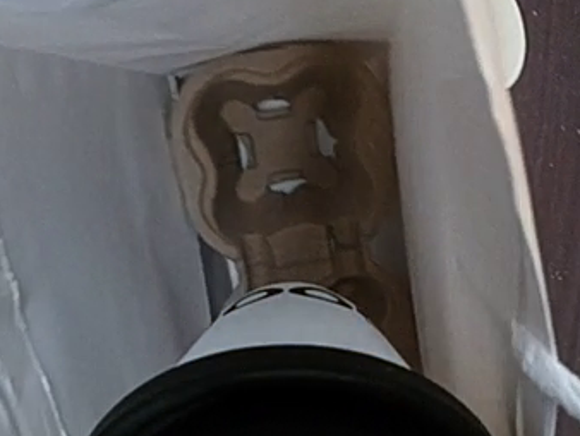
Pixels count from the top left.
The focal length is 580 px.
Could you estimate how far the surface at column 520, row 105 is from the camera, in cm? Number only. 47.3
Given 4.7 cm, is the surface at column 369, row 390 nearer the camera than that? no
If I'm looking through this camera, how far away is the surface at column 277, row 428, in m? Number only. 0.081
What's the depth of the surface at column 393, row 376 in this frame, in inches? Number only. 3.4
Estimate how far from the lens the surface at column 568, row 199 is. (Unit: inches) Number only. 20.1
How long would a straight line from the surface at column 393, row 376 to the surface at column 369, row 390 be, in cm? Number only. 0.5
